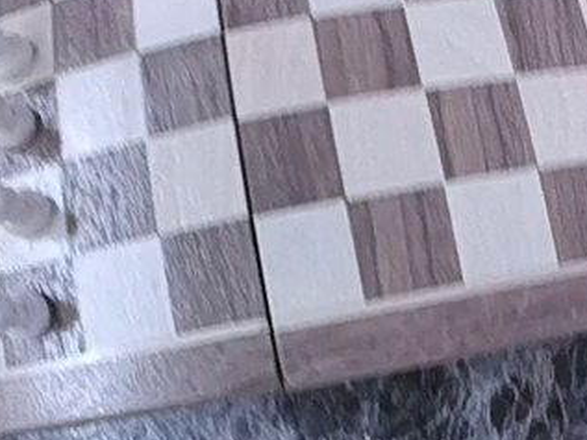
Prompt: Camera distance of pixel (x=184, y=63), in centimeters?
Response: 19.8 cm

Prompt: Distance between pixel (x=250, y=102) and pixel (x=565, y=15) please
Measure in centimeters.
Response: 10.7 cm

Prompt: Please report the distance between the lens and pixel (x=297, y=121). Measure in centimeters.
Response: 19.1 cm

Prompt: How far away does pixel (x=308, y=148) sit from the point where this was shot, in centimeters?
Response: 19.0 cm

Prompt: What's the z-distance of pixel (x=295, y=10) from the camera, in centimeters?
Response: 19.8 cm

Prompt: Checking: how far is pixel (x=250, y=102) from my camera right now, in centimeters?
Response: 19.4 cm

